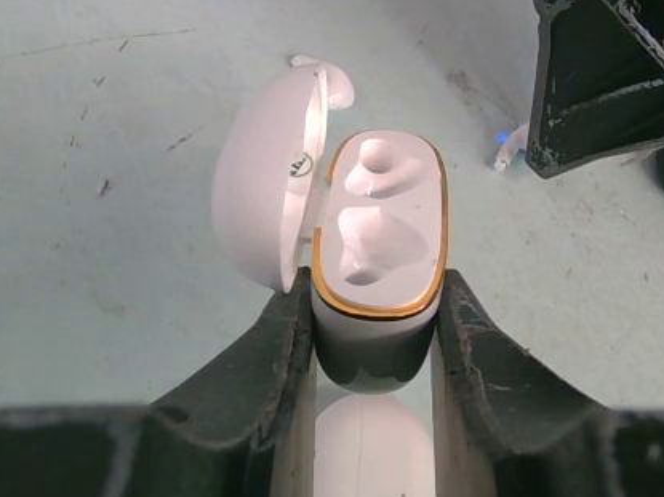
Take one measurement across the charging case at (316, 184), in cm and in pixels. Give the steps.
Real size ≈ 4.7 cm
Edge pixels: (248, 103), (430, 320)
Apparent size = sqrt((430 - 248)^2 + (320 - 103)^2) = 283 px
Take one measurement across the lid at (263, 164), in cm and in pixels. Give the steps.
Real size ≈ 1.6 cm
Edge pixels: (223, 151), (314, 181)
Apparent size = sqrt((314 - 223)^2 + (181 - 151)^2) = 96 px
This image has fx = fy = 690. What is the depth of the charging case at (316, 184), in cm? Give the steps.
Depth = focal length * real size / apparent size = 690 * 4.7 / 283 = 11.5 cm
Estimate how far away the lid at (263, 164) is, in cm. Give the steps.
Depth = focal length * real size / apparent size = 690 * 1.6 / 96 = 11.5 cm
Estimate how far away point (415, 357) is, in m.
0.121
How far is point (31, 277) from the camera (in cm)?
21.1
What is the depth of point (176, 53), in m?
0.266
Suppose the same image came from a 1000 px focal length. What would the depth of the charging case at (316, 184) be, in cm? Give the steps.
Depth = focal length * real size / apparent size = 1000 * 4.7 / 283 = 16.6 cm
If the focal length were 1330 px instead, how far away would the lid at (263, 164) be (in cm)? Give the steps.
Depth = focal length * real size / apparent size = 1330 * 1.6 / 96 = 22.2 cm
